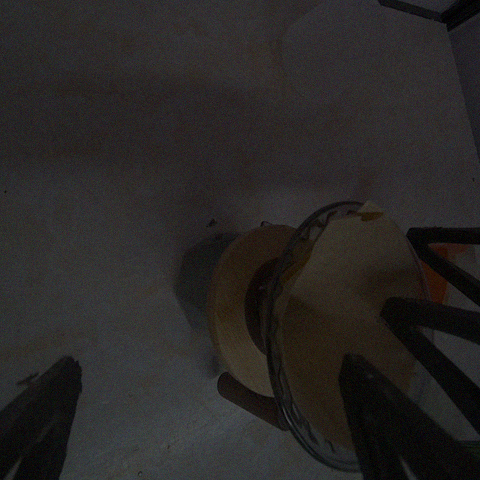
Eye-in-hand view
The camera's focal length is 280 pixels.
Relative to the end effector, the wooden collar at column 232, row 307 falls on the right.
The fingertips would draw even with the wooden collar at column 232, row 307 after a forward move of 0.065 m.
